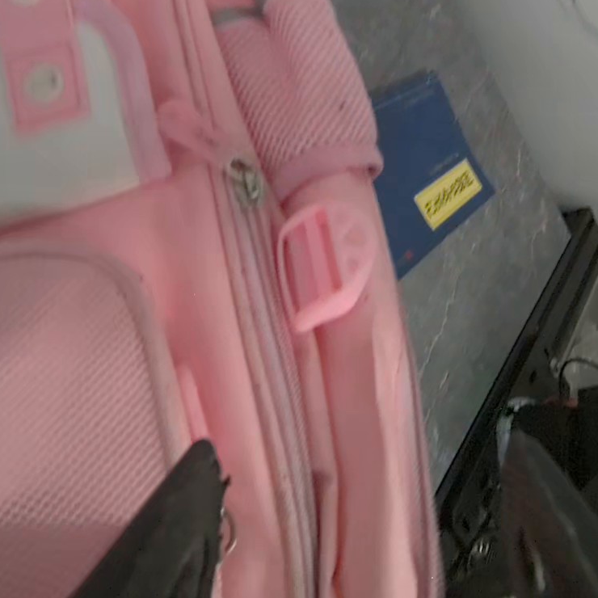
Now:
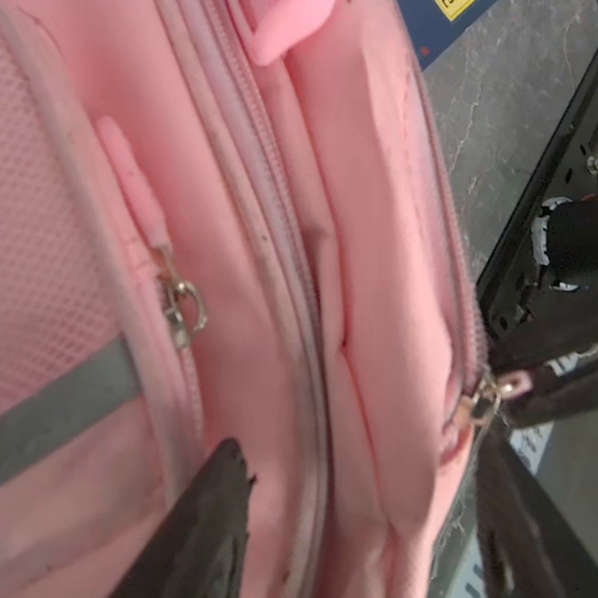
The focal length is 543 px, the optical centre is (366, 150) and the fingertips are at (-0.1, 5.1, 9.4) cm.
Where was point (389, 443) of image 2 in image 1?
out of view
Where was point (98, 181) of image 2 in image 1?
[178, 424]
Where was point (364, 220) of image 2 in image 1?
[361, 470]
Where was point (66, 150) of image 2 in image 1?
[163, 401]
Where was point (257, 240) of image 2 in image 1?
[279, 477]
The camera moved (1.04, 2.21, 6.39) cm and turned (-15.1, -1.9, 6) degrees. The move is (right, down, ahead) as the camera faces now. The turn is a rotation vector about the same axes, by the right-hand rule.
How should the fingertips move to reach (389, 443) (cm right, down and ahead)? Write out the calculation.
In image 1: out of view, so can't triangulate
Depth: about 10.3 cm
Right of the camera: about 0.4 cm
Down from the camera: about 5.2 cm
From the fingertips = (right, down, depth) - fingertips = (0.4, 5.2, 10.3) - (-0.1, 5.1, 9.4) = (0.5, 0.1, 0.9) cm
Between the fingers? maybe
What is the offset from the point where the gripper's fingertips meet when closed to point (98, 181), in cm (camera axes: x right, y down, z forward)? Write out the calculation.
In image 1: (178, 424)
Lens distortion: small
With the camera's turn undone = (178, 424) rotated by (15.1, 1.9, -6) degrees = (234, 276)
Parallax in x = 234 - 98 = 136 px
Pixels from centre = 234 - 366 = -132 px
Depth = (focal length * move right - pixels from centre * move ahead) / parallax = (543 * 1.04 - (-132) * 6.39) / 136 = (564.72 - (-843.48)) / 136 = 1408.2 / 136 = 10.4 cm
Right of the camera = (x - centre x) * depth / focal length = (98 - 366) * 10.4 / 543 = -5.1 cm
Down from the camera = (y - centre y) * depth / focal length = (181 - 150) * 10.4 / 543 = 0.6 cm
From the fingertips = (right, down, depth) - fingertips = (-5.1, 0.6, 10.4) - (-0.1, 5.1, 9.4) = (-5.0, -4.5, 1.0) cm
Between the fingers? no
